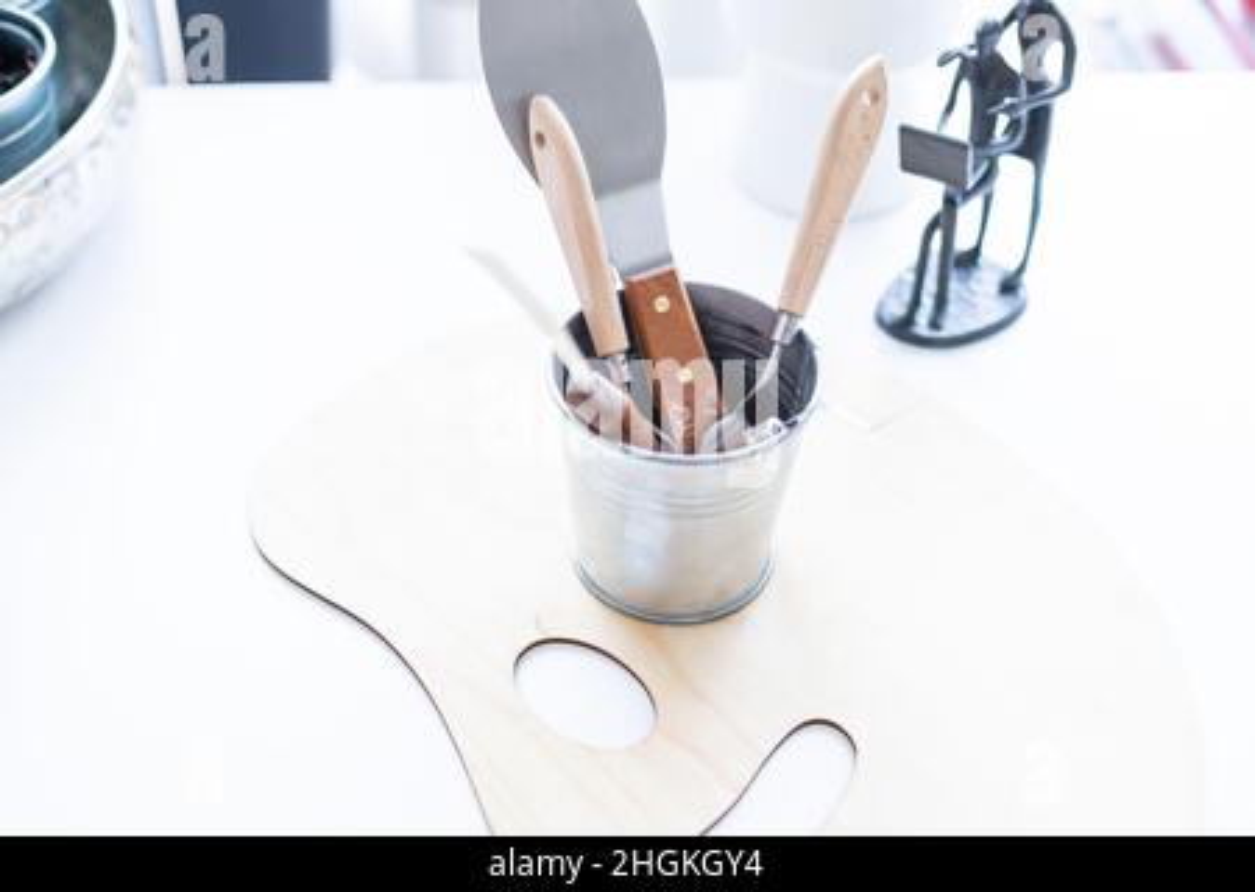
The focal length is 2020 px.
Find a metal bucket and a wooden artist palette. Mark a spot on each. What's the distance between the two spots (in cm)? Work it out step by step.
Metal bucket: pixel (690, 497), depth: about 76.3 cm
Wooden artist palette: pixel (838, 631), depth: about 82.7 cm
Gap across the image: about 8.4 cm
Depth gap = 82.7 - 76.3 = 6.4 cm
Total distance = sqrt(gap across the image^2 + depth gap^2) = sqrt(8.4^2 + 6.4^2) = 10.6 cm
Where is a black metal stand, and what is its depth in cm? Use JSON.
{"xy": [960, 310], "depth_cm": 97.9}
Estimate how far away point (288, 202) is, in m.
1.07
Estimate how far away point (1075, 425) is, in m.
0.93
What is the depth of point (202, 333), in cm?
97.6
